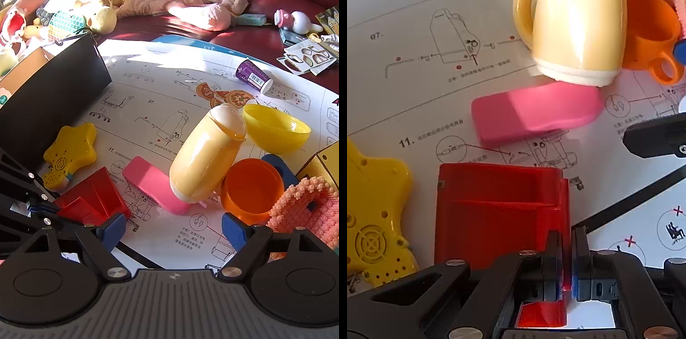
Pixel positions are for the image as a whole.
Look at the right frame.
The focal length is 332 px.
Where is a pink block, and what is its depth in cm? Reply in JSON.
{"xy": [536, 113], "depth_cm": 22.2}
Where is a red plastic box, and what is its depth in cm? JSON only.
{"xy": [499, 208], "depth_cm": 16.7}
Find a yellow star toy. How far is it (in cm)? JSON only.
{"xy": [348, 208], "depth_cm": 16.3}
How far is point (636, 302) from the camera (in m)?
0.07
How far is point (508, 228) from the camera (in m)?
0.16
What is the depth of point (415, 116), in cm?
22.0
